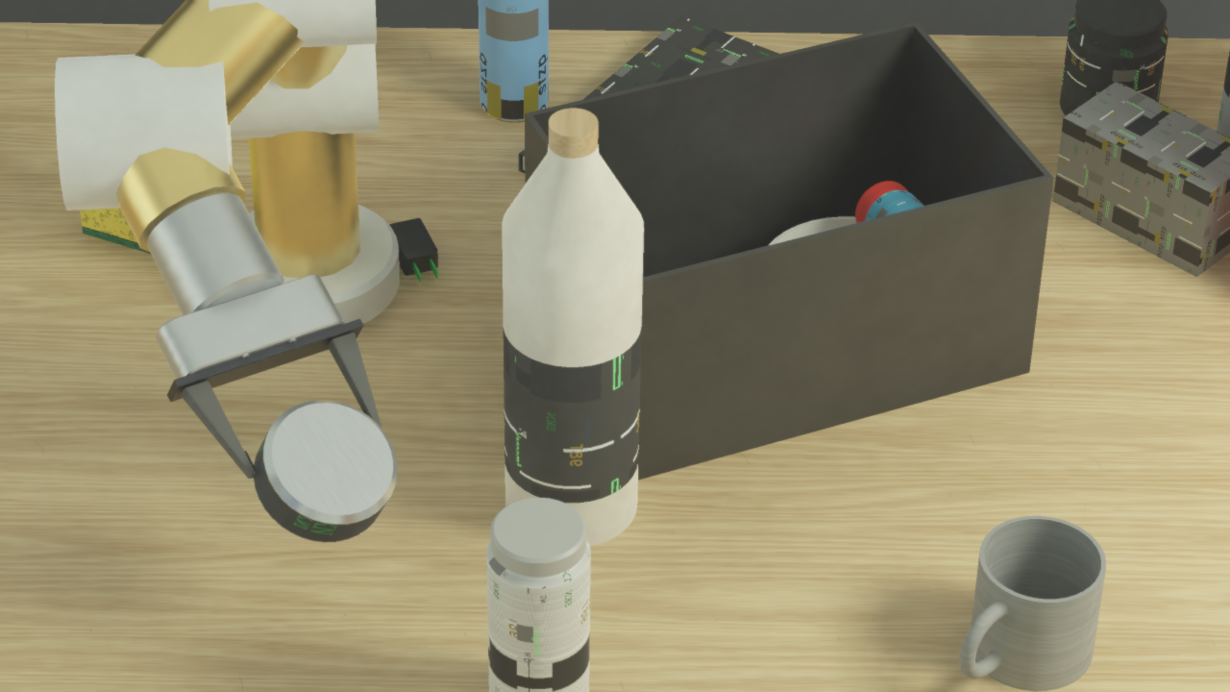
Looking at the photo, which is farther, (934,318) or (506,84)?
(506,84)

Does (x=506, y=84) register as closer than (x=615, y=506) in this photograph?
No

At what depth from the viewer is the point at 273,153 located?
2204mm

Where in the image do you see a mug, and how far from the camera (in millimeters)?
(1024,624), 1979 millimeters

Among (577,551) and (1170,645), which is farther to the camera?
(1170,645)

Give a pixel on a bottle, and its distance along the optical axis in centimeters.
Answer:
[573,333], 199.3 centimeters

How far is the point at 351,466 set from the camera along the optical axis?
197.5 cm

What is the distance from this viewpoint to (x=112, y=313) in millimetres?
2290

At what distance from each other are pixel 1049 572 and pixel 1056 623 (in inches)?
3.05

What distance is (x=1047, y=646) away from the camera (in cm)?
198.9

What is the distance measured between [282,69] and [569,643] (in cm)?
45.5

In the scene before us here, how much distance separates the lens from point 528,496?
209.3 cm

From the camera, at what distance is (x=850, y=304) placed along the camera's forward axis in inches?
84.27

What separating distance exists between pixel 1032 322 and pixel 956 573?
8.59 inches

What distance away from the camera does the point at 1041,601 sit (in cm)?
196.5

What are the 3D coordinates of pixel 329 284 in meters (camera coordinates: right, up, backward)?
(-0.201, 0.044, -2.264)

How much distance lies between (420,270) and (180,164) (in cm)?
34.2

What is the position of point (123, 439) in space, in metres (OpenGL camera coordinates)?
(-0.334, -0.064, -2.186)

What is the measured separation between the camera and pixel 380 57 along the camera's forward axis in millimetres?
2542
